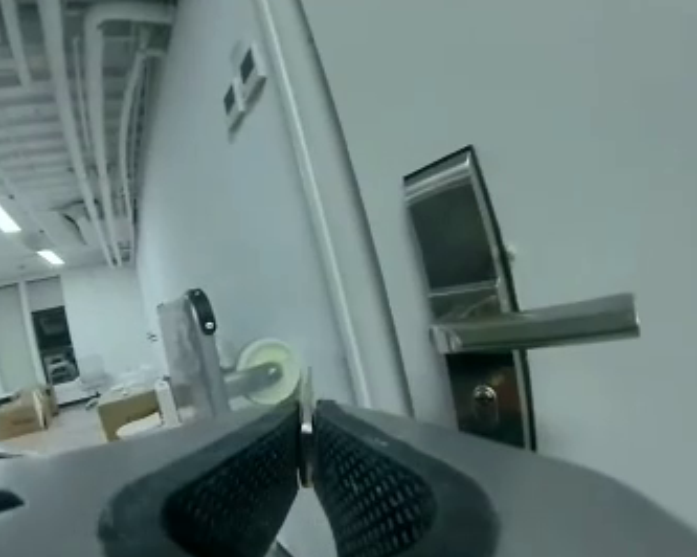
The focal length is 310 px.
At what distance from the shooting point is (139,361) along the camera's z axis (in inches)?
153.28

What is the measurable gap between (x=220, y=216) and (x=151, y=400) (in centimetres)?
266.7

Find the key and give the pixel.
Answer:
(306,440)

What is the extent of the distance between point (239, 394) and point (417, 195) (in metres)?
0.438

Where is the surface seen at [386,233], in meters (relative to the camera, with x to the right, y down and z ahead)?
(0.037, -0.044, 0.309)

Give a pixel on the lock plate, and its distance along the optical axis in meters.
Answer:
(465,254), 0.241 meters

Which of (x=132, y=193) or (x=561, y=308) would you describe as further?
(x=132, y=193)

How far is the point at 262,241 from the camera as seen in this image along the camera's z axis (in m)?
0.606

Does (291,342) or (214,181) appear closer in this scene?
(291,342)

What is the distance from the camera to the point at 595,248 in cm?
17.9

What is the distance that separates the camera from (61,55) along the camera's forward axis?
2.617 feet

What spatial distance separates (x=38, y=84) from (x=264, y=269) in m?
1.990

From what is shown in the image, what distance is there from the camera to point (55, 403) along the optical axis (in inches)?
142.02

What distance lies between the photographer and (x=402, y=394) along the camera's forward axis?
35.8 centimetres

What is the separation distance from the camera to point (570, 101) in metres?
0.165

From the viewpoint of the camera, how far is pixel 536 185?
0.197 meters

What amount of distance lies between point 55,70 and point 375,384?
168.3 centimetres

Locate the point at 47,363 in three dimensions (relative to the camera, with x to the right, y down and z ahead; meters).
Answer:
(-4.408, 1.386, 3.465)

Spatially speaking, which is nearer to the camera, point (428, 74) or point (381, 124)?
point (428, 74)
